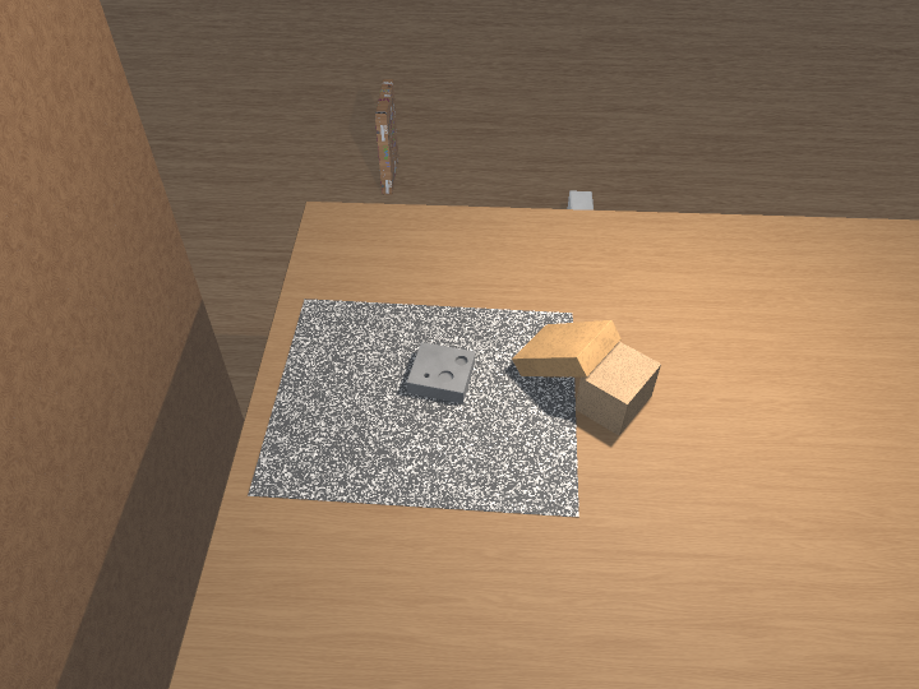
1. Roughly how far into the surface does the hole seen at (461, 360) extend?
about 0.6 centimeters
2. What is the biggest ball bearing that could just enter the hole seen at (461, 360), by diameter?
about 1.8 centimeters
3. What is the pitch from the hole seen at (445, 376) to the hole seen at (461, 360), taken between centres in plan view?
about 3.5 centimeters
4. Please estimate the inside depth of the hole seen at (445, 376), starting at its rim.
about 0.5 centimeters
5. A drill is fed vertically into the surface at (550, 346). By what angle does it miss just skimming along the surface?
about 53°
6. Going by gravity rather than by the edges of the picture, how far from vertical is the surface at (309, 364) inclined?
about 90°
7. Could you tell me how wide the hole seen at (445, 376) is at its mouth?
about 2.1 centimeters
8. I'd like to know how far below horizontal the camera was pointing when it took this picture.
about 48°
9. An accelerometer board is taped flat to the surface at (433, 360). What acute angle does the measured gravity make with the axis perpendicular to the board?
about 0°
